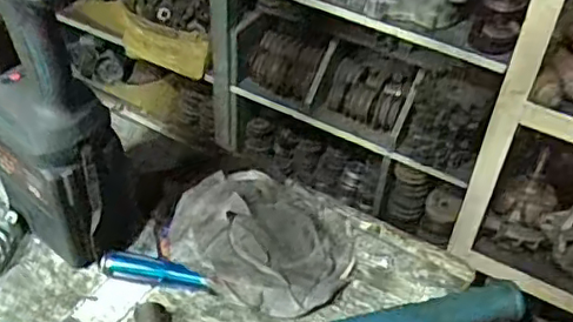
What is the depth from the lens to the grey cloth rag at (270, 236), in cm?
64.8
